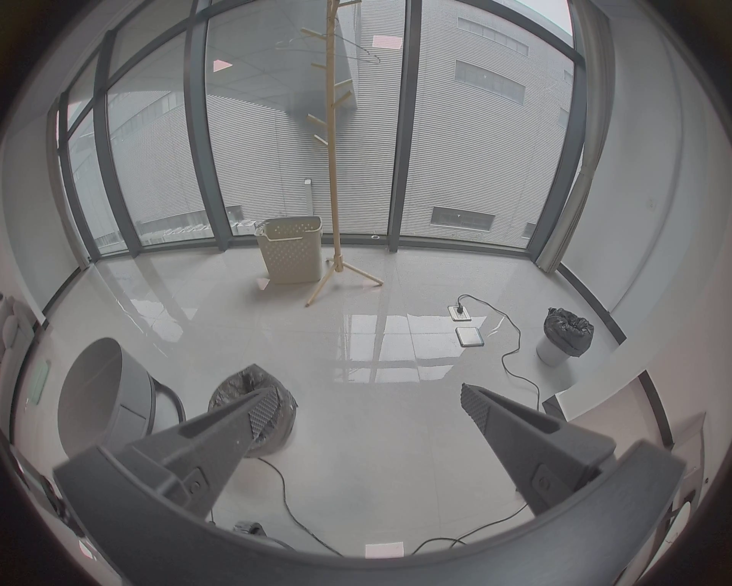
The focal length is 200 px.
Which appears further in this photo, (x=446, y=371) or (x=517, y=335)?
(x=517, y=335)

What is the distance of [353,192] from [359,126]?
0.476 m

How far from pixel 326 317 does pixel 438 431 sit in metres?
0.725

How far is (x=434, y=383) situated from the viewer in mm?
759

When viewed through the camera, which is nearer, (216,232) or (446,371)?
(446,371)

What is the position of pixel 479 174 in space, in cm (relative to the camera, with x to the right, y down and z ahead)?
(86.9, -90.7, 124.4)

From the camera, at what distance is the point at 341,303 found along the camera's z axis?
109.4cm

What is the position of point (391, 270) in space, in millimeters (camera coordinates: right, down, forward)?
(178, -153, 1348)

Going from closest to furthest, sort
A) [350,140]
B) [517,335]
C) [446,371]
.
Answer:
[446,371] → [517,335] → [350,140]

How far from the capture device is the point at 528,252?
5.305 ft

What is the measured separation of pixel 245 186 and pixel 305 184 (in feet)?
1.640

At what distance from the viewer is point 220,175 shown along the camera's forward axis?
1.212 meters

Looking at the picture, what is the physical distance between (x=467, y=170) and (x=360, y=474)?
6.055 ft

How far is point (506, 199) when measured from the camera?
1359 mm

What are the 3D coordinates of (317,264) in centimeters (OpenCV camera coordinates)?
(-28.8, -16.9, 115.1)

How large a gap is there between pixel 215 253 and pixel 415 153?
181.4 cm

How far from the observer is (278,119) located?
101.7 cm

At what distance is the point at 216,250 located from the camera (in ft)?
4.919

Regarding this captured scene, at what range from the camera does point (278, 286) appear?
1175 mm

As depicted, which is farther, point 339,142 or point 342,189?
point 342,189

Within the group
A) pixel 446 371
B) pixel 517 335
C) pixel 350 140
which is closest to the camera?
pixel 446 371

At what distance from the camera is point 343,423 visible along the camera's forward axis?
63.2 centimetres

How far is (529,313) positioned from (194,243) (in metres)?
2.862
